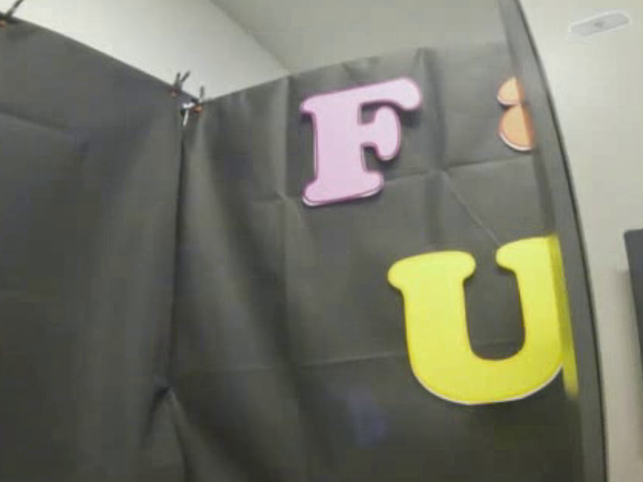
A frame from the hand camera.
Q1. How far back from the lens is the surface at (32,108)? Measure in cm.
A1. 27.4 cm

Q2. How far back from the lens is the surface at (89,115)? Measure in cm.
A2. 31.5 cm

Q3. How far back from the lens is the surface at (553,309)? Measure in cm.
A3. 22.6 cm

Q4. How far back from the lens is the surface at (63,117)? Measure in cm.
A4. 29.6 cm

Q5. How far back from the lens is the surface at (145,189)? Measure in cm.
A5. 33.9 cm

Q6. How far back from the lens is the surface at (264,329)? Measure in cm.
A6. 29.2 cm

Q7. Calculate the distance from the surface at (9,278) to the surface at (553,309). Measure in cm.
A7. 29.5 cm

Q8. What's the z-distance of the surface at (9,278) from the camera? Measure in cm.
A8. 23.8 cm

